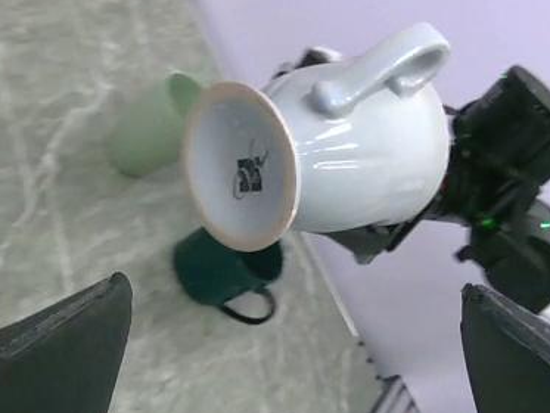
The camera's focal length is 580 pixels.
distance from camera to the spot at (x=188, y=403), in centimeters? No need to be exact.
The distance from the camera to the spot at (x=188, y=403) is 54 cm.
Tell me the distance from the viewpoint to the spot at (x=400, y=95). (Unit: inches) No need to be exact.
From the viewpoint of this photo, the spot at (x=400, y=95) is 10 in away.
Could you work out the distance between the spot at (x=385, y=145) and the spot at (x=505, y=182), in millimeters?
Between the spot at (x=385, y=145) and the spot at (x=505, y=182), the distance is 175 mm.
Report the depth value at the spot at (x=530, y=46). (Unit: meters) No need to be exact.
The spot at (x=530, y=46) appears at a camera distance of 0.73 m.
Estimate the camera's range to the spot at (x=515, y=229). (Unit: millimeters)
The range from the camera to the spot at (x=515, y=229) is 390 mm.
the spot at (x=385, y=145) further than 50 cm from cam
No.
